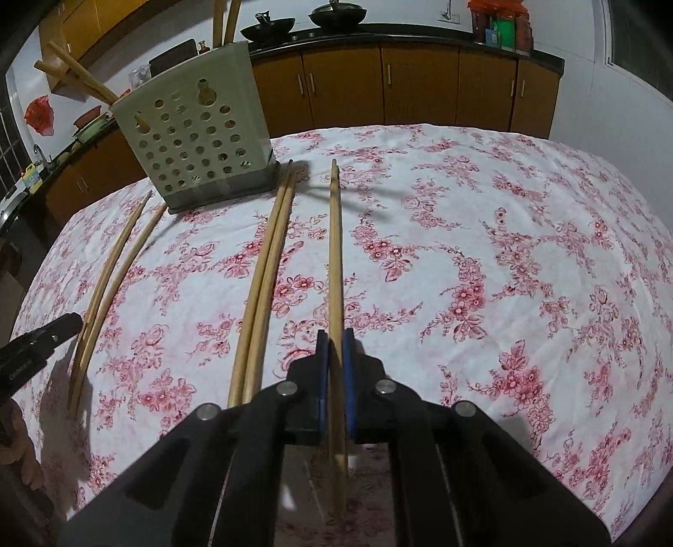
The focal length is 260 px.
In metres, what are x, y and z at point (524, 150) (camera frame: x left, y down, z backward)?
(-0.263, -0.173, -0.256)

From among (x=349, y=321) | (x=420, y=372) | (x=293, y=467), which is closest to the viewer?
(x=293, y=467)

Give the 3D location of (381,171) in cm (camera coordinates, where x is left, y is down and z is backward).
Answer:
(-4.4, -9.7, -22.8)

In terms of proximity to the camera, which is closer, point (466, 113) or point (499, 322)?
point (499, 322)

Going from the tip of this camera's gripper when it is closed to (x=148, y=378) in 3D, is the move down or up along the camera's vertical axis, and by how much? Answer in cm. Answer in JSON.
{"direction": "down", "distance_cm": 3.1}

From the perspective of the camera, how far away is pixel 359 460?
93 millimetres

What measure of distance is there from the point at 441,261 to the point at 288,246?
0.340 ft

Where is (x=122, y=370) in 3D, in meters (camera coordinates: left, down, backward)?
(0.152, 0.069, -0.129)

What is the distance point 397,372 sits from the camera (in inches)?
4.61

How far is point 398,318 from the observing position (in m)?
0.135

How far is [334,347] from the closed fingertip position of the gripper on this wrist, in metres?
0.003

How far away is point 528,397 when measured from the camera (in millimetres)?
94

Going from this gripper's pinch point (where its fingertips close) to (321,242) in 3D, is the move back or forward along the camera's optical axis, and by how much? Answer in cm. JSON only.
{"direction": "forward", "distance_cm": 4.9}

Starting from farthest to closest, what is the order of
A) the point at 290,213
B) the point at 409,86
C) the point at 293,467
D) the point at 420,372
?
the point at 409,86 > the point at 290,213 > the point at 420,372 > the point at 293,467

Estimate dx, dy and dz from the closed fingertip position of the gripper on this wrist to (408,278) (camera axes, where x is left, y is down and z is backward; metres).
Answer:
(-0.043, -0.034, -0.021)

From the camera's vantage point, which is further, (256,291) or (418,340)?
(256,291)

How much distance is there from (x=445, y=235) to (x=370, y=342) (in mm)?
95

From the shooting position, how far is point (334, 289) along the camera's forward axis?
0.150 m

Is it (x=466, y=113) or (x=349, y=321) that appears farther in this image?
(x=466, y=113)

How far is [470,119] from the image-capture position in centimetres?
111.3

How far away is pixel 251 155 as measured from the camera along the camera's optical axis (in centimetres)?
20.1

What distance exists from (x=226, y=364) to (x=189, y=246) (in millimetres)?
119

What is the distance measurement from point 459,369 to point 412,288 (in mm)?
55

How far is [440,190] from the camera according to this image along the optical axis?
0.203 metres

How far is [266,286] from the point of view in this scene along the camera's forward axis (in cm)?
15.3

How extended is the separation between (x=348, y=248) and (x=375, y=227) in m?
0.028

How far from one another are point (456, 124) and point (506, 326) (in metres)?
1.472
